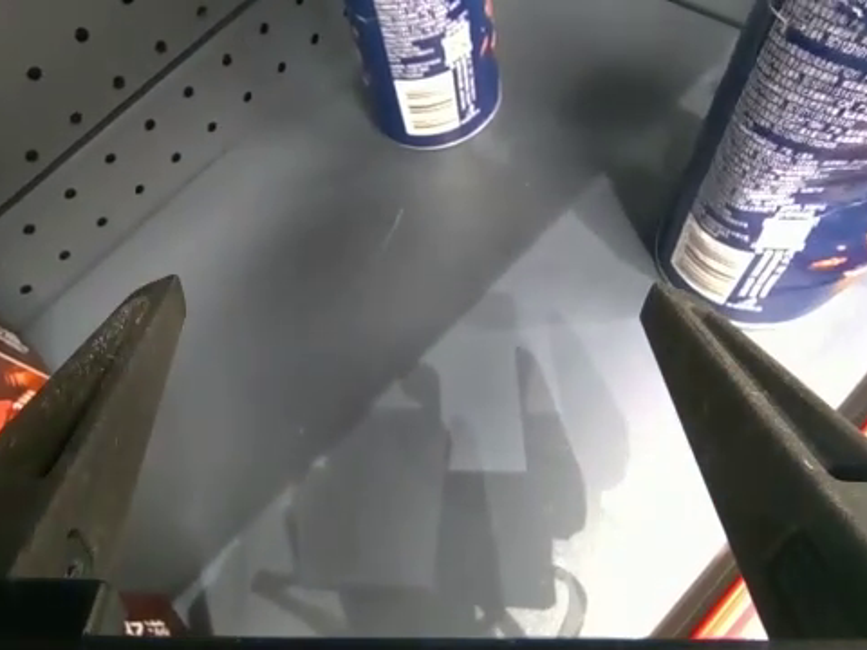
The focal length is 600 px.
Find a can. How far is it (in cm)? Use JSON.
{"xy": [425, 38], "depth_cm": 23.0}
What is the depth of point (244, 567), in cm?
22.0
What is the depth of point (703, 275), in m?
0.20
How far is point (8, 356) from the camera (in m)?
0.25
